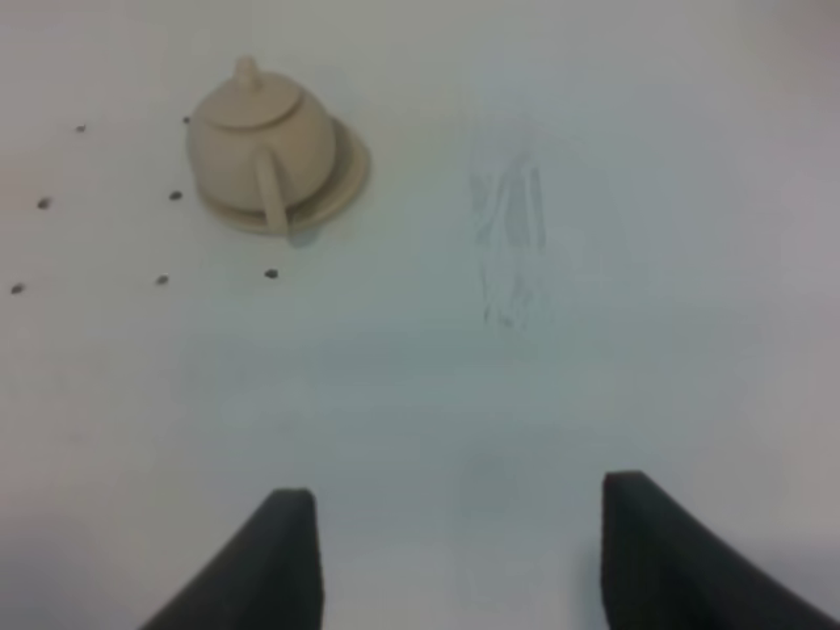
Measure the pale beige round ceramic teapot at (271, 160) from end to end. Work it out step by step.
Real size ≈ 9.7 cm
Edges: (203, 100), (332, 214)
Apparent size = √((332 − 203)² + (214 − 100)²) = 172 px
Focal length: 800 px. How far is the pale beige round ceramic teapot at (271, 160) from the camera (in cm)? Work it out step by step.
Depth = focal length × real size / apparent size = 800 × 9.7 / 172 = 45.1 cm
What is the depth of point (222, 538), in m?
0.378
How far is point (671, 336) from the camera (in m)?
0.426
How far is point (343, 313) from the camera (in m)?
0.452
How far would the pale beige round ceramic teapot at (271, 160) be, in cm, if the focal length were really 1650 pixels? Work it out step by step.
Depth = focal length × real size / apparent size = 1650 × 9.7 / 172 = 93.1 cm
